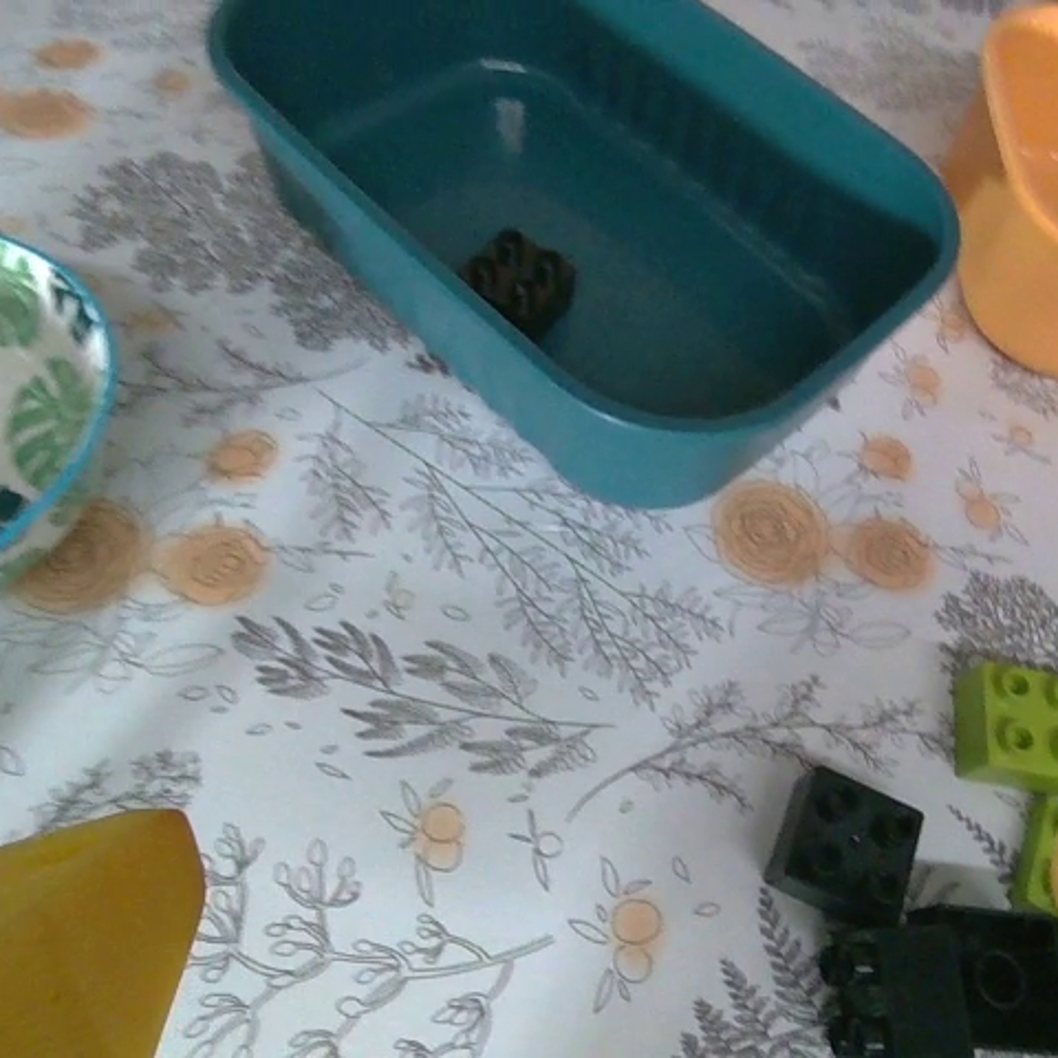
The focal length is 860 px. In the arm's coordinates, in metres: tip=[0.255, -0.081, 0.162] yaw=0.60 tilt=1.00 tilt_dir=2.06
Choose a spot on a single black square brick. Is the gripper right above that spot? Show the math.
Single black square brick: at (519, 274)
Where the gripper would land: (532, 957)
Offset right in the picture ≈ -0.014 m
Offset up in the picture ≈ 0.211 m
Picture right, in the arm's axes = (cos(yaw), sin(yaw)) = (cos(0.60), sin(0.60)) = (0.825, 0.565)
Picture up, in the arm's axes = (-sin(yaw), cos(yaw)) = (-0.565, 0.825)
Move = offset right · picture right + offset up · picture up = -0.014 · (0.825, 0.565) + 0.211 · (-0.565, 0.825) = (-0.131, 0.166) m
Target = tip + move = (0.255, -0.081) + (-0.131, 0.166) = (0.124, 0.085) m
Length of the move = √((-0.131)² + 0.166²) = 0.211 m
Lined up (within 0.02 m)? 0.211 ≥ 0.02, so no
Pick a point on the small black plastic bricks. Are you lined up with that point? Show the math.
Small black plastic bricks: at (845, 838)
Where the gripper would land: (532, 957)
Offset right in the picture ≈ 0.080 m
Offset up in the picture ≈ 0.027 m
Picture right, in the arm's axes = (cos(yaw), sin(yaw)) = (cos(0.60), sin(0.60)) = (0.825, 0.565)
Picture up, in the arm's axes = (-sin(yaw), cos(yaw)) = (-0.565, 0.825)
Move = offset right · picture right + offset up · picture up = 0.080 · (0.825, 0.565) + 0.027 · (-0.565, 0.825) = (0.051, 0.067) m
Target = tip + move = (0.255, -0.081) + (0.051, 0.067) = (0.306, -0.014) m
Length of the move = √(0.051² + 0.067²) = 0.084 m
Lined up (within 0.02 m)? 0.084 ≥ 0.02, so no
